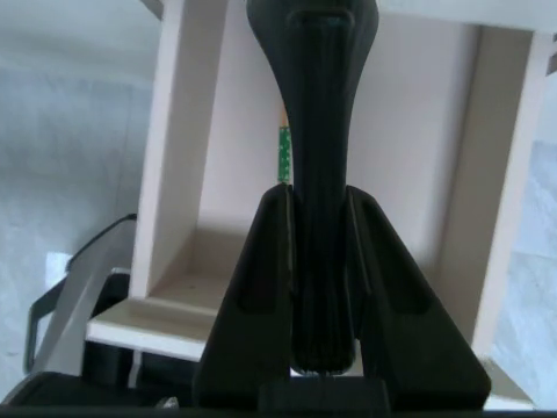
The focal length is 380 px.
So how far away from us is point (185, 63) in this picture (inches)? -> Around 15.2 in
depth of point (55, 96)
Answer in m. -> Around 0.950 m
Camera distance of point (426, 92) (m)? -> Around 0.472 m
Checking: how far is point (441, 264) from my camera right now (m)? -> Around 0.489 m
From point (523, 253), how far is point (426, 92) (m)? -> Around 0.557 m
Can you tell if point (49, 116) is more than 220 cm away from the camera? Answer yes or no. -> No
